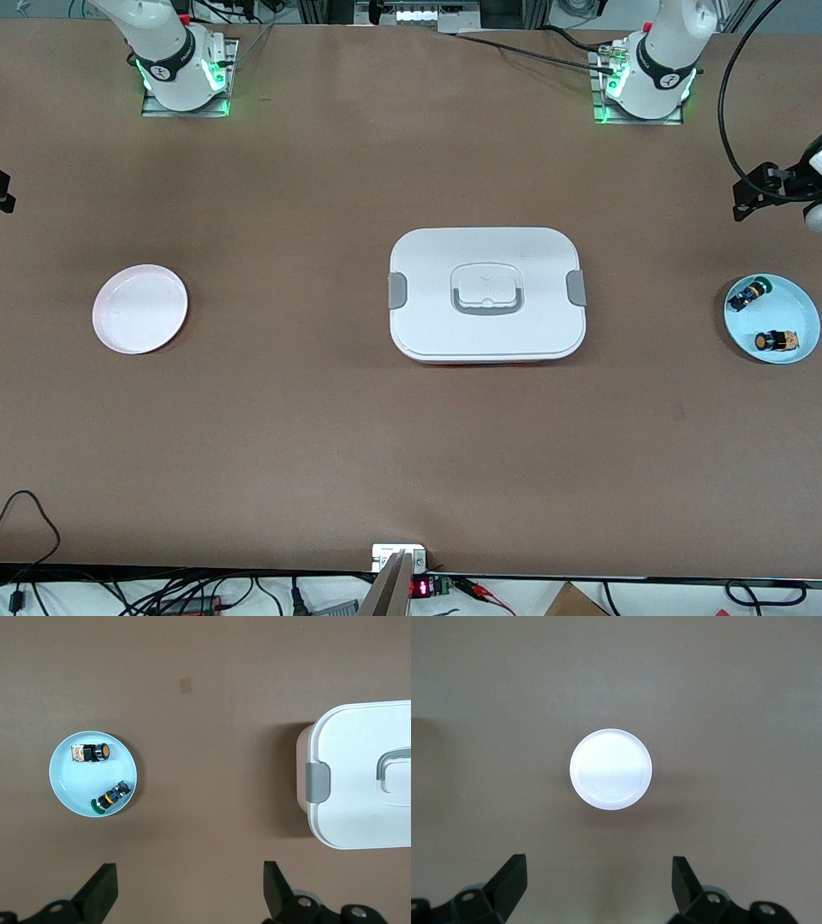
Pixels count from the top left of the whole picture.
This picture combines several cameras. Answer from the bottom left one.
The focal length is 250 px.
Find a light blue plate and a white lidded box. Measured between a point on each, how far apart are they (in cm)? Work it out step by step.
Light blue plate: at (69, 784), depth ≈ 54.1 cm
White lidded box: at (359, 782), depth ≈ 39.0 cm
Offset across the image ≈ 54.1 cm
Depth offset = 54.1 - 39.0 = 15.1 cm
Total distance = sqrt(offset across the image^2 + depth offset^2) = sqrt(54.1^2 + 15.1^2) = 56.2 cm
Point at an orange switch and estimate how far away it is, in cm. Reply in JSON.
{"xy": [93, 753], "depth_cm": 50.8}
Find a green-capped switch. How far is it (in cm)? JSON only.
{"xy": [110, 797], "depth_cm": 51.0}
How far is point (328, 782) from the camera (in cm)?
38.8
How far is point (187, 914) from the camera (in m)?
0.590
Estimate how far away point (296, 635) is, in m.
0.508
